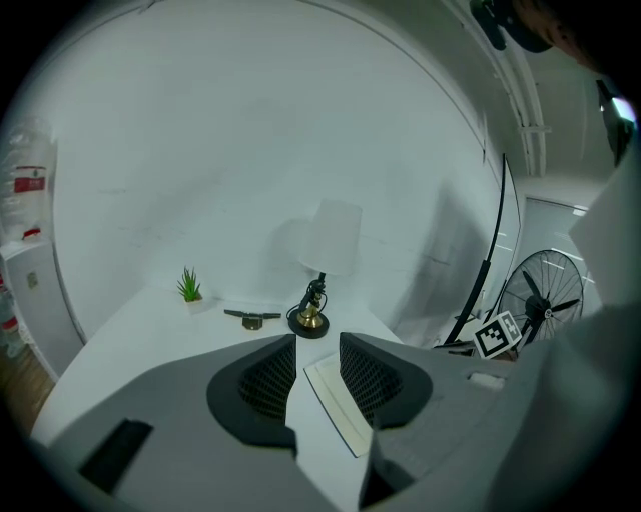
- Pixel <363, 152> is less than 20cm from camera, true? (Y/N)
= N
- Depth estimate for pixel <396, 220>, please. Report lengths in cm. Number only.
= 59.9
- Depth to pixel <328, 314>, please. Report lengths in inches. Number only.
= 21.8
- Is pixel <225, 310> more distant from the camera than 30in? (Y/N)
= N
